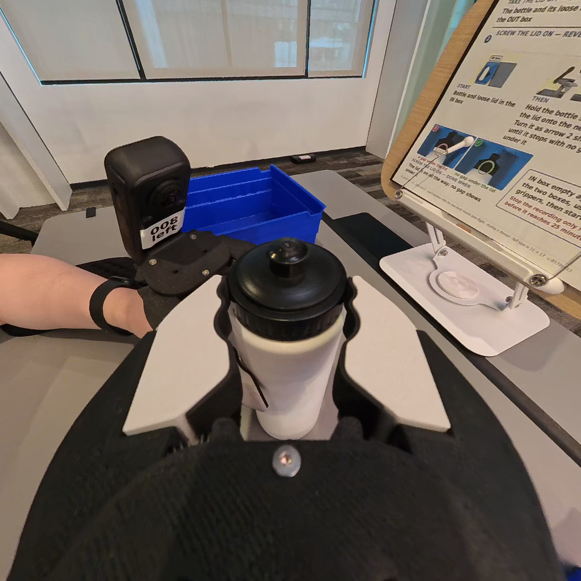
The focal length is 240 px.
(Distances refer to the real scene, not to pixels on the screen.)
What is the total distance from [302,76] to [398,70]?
102.4 centimetres

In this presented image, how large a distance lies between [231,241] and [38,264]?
10.79 inches

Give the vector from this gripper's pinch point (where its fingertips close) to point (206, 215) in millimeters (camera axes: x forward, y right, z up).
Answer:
(372, -177, 152)

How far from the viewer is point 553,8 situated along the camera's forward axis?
22.8cm

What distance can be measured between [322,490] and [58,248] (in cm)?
63.9

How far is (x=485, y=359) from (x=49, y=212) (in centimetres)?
291.0

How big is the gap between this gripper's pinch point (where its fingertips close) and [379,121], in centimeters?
366.6

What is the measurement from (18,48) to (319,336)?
2958mm

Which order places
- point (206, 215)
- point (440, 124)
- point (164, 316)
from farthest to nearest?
point (206, 215) > point (440, 124) > point (164, 316)

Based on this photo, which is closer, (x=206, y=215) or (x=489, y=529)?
(x=489, y=529)

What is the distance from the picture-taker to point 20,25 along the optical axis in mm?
1643

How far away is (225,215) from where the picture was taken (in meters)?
0.54

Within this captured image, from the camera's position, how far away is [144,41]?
192.6 centimetres

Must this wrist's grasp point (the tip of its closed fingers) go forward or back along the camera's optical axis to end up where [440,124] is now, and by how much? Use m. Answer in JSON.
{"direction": "forward", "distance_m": 0.168}

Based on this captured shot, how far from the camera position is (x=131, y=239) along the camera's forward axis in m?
0.18

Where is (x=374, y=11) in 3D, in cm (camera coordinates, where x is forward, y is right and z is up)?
(239.0, 82.3, 273.4)

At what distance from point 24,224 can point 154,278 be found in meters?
2.62

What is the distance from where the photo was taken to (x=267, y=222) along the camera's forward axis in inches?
14.00

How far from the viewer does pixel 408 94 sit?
2832 millimetres

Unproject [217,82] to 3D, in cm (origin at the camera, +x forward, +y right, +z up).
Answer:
(223.7, -67.1, 191.2)

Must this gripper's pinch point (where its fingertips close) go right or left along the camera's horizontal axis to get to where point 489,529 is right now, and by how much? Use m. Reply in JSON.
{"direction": "right", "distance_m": 0.036}

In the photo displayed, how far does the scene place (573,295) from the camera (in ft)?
0.72

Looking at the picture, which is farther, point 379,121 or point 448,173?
point 379,121

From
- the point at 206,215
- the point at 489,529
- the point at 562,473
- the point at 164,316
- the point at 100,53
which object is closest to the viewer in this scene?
the point at 489,529

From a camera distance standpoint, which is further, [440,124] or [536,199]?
[440,124]

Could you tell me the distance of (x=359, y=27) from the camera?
2457 mm

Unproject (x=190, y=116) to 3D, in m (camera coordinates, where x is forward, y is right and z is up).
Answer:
(2.307, -0.947, 1.646)
